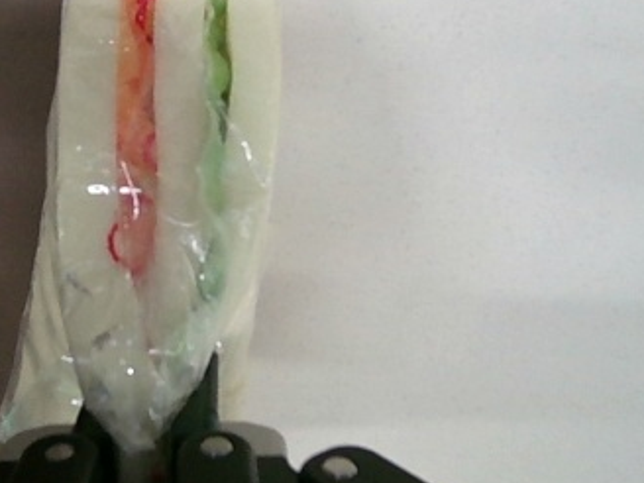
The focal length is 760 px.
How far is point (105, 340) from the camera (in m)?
0.141
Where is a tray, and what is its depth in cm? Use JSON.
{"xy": [570, 281], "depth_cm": 24.7}
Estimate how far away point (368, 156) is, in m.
0.236
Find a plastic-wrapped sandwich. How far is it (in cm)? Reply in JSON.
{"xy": [163, 118], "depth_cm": 15.5}
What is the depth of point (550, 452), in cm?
26.1
